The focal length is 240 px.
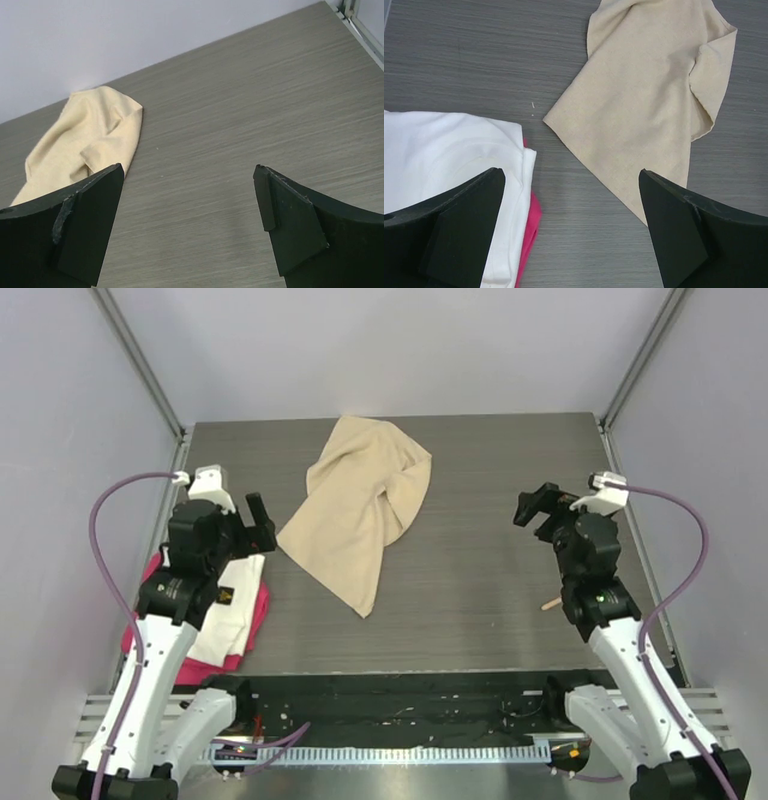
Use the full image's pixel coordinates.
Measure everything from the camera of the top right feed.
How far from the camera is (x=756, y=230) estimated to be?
5.4cm

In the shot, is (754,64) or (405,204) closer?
(405,204)

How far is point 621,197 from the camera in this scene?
387mm

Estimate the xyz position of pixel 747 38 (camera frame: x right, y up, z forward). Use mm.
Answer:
(372, 233, 506)

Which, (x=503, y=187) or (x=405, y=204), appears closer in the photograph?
(x=503, y=187)

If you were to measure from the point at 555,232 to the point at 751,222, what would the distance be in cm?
32.7

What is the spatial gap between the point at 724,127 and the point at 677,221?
435 millimetres

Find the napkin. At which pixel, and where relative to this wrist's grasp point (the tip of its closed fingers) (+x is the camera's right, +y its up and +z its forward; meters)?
(648,102), offset (0.134, 0.097, 0.280)

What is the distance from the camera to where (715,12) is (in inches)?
19.03

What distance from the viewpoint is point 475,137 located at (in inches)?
12.29

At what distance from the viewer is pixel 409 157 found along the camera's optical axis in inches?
11.47

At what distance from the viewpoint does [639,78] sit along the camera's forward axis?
43.6 centimetres

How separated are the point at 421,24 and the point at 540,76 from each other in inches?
8.40

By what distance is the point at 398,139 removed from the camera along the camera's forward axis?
29.6 cm

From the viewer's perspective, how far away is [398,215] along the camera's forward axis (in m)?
0.074

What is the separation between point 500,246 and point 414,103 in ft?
0.833

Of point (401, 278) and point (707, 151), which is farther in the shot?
point (707, 151)

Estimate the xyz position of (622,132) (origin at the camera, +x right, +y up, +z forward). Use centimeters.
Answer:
(8.1, 2.2, 41.0)
